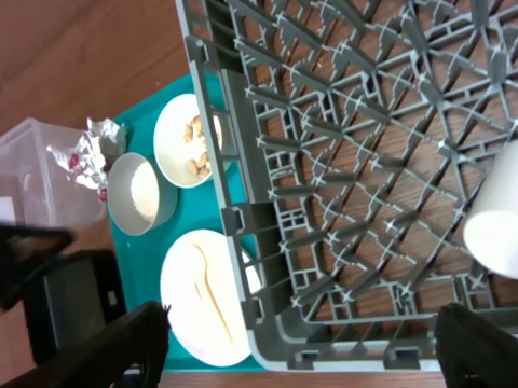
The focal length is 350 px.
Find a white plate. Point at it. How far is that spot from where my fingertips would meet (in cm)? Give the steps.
Where the fingertips would meet: pixel (300, 320), depth ≈ 9.5 cm
White plate: pixel (194, 323), depth ≈ 51.0 cm
Forward = object depth - fingertip depth = 51.0 - 9.5 = 41.5 cm
Right of the fingertips ≈ -15.5 cm
Down from the fingertips ≈ 15.8 cm
Total distance = √(forward² + right² + down²) = √(41.5² + (-15.5)² + 15.8²) = 47.0 cm
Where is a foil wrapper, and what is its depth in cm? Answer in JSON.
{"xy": [86, 161], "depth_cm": 54.0}
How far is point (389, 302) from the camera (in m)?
0.37
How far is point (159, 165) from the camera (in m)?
0.47
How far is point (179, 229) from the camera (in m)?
0.53
